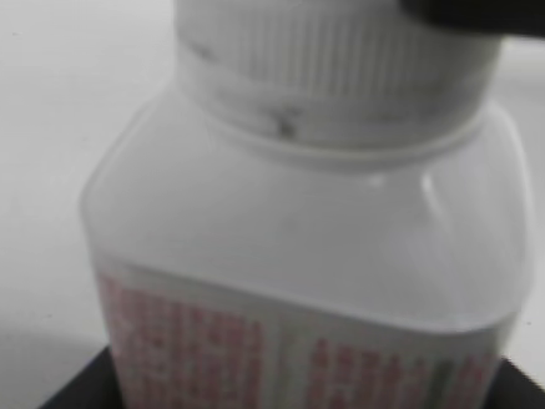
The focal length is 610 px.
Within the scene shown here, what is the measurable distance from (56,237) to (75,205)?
17 mm

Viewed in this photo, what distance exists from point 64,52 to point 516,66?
0.769ft

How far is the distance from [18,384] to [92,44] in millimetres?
204

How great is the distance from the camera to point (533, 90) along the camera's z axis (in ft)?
1.007

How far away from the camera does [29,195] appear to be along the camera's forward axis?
0.215 m

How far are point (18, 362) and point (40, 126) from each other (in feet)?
0.381

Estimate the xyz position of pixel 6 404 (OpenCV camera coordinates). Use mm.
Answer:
(-65, 49, 152)

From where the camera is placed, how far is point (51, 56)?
29.8 centimetres

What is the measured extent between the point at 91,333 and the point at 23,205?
6.2cm

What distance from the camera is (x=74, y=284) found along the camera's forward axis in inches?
7.35

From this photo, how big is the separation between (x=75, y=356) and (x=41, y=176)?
8.3 cm

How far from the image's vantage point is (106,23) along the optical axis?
0.337 meters

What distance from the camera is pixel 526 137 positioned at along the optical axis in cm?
27.0

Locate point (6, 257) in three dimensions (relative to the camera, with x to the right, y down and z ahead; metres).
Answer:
(-0.081, 0.016, 0.191)

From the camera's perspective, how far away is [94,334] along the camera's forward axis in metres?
0.173

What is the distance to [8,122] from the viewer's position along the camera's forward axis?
249mm

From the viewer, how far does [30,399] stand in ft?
0.509

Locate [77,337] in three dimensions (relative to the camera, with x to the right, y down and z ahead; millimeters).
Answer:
(-54, 37, 171)
